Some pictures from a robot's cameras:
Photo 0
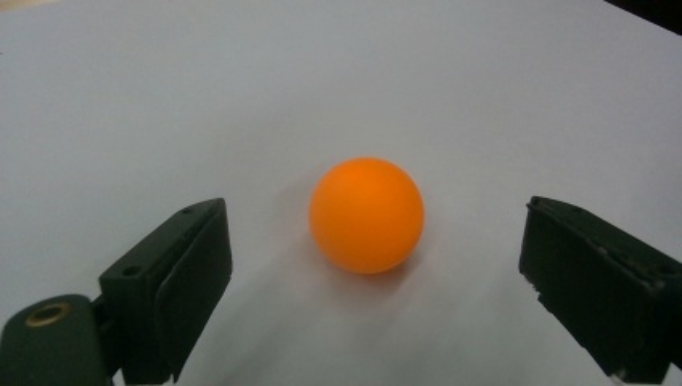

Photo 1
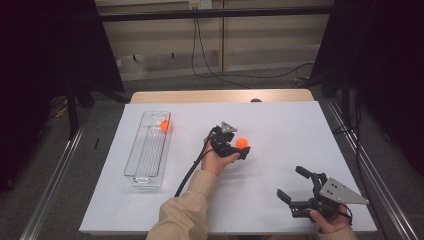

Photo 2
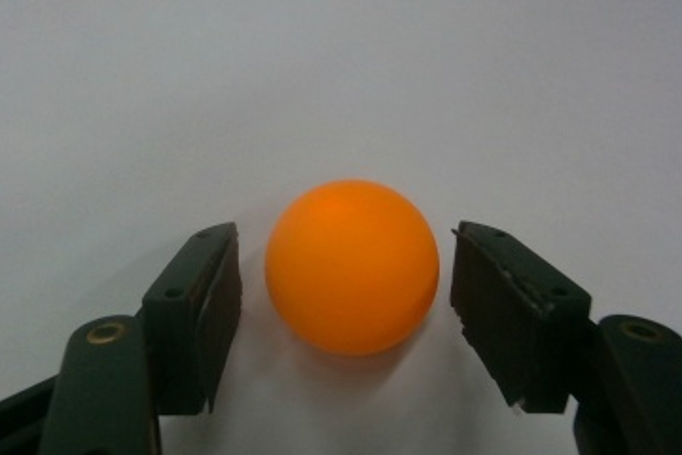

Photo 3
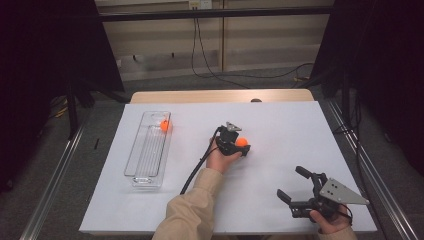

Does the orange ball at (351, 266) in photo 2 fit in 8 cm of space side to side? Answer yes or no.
yes

